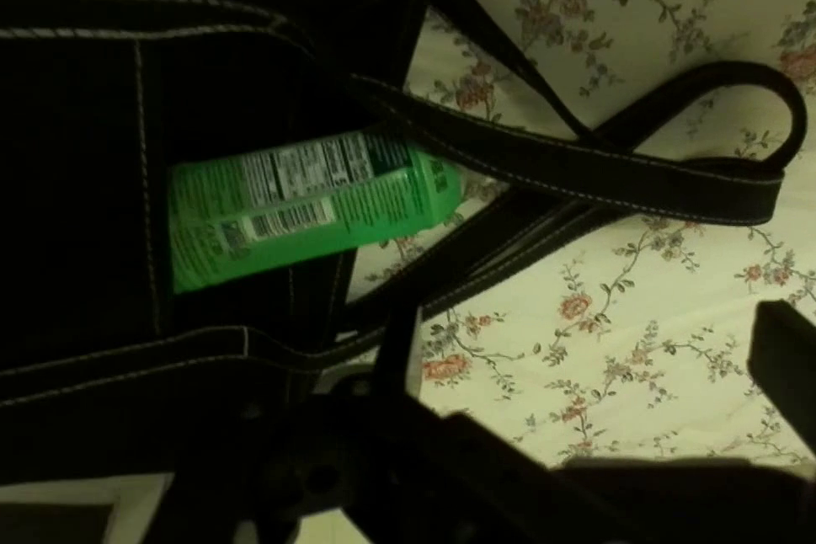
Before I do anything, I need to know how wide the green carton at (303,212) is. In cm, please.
6.0 centimetres
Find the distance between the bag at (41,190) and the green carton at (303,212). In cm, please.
11.4 centimetres
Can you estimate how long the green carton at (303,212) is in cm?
14.6 centimetres
